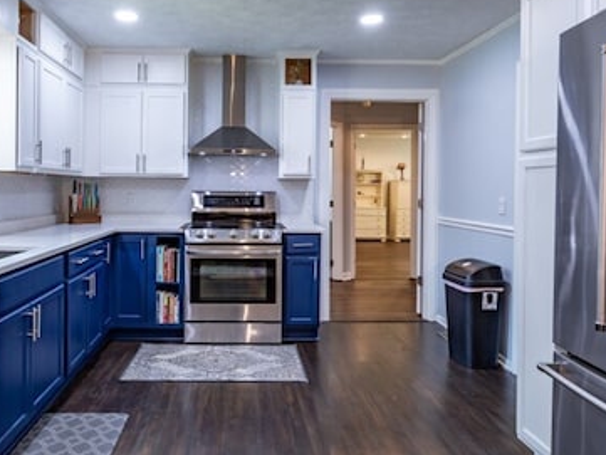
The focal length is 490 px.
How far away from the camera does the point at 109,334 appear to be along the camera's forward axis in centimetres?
390

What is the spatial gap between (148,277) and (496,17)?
325 cm

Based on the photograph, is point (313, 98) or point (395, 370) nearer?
point (395, 370)

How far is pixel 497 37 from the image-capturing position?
3.82m

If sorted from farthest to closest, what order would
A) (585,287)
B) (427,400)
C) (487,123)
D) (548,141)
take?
(487,123)
(427,400)
(548,141)
(585,287)

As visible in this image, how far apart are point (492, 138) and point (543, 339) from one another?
6.73 feet

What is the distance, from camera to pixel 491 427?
285cm

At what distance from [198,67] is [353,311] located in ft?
9.58

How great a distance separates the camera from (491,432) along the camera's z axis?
9.17ft

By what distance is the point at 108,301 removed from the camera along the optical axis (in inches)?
149

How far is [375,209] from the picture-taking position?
11.8 metres

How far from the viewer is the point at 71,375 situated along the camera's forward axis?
9.48ft

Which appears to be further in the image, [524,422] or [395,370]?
[395,370]

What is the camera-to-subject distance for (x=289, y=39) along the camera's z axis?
13.0 ft

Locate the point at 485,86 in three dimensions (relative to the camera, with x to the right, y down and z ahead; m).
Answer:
(1.42, -1.13, 4.03)

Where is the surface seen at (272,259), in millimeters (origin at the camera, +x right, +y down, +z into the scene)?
(-268, 255, 4026)

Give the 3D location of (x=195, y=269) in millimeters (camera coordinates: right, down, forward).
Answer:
(-895, 339, 3943)

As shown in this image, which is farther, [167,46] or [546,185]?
[167,46]

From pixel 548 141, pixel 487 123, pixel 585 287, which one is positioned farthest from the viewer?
pixel 487 123

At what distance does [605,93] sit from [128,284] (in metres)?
3.40

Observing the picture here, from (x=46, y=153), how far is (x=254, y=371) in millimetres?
2144

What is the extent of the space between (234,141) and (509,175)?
219cm

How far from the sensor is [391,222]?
11.8 metres
